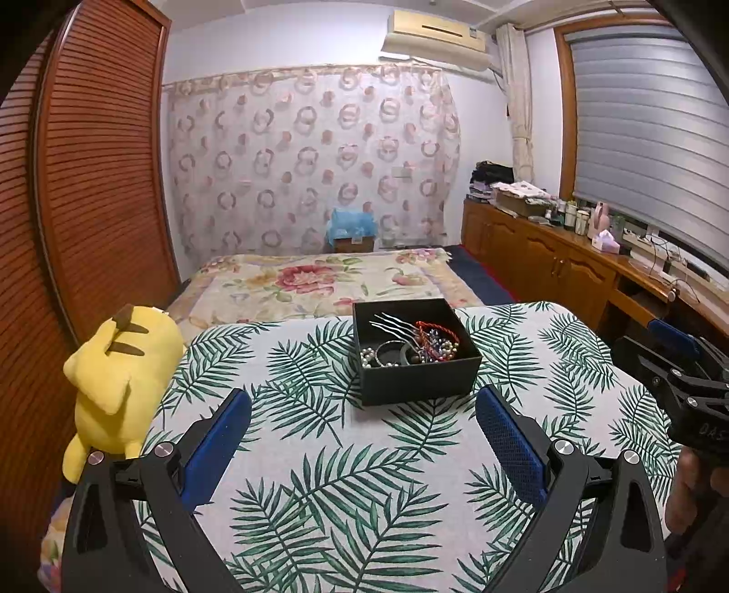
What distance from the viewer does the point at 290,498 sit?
0.194m

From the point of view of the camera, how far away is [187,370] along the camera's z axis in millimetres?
324

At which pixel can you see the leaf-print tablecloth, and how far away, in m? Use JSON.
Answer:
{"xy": [319, 479], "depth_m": 0.213}

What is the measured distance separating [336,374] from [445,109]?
230.1 centimetres

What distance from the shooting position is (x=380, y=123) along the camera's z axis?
1.780 m

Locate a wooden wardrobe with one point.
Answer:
(91, 183)

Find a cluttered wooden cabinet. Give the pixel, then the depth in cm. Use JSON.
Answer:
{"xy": [570, 260], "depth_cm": 119.7}

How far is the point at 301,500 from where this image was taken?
0.194 meters

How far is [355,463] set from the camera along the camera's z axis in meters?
0.229

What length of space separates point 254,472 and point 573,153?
2.309 meters

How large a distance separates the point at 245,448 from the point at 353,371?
158mm

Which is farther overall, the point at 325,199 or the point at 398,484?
the point at 325,199

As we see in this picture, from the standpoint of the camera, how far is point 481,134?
1885 mm

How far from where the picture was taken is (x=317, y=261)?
55.20 inches

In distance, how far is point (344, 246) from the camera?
1.964 m

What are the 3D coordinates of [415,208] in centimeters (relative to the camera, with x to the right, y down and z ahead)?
(40.6, -81.4, 212.2)

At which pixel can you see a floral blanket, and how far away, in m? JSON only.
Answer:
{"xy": [328, 278], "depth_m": 1.243}

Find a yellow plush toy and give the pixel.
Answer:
[119, 379]

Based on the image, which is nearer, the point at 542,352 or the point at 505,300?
the point at 542,352

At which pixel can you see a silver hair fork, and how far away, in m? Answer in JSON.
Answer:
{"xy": [395, 325], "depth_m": 0.352}

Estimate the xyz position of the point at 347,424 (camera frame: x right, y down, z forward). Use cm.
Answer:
(-1.7, 11.6, 26.8)

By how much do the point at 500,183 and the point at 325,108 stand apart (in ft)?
4.524

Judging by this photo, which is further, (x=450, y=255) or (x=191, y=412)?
(x=450, y=255)
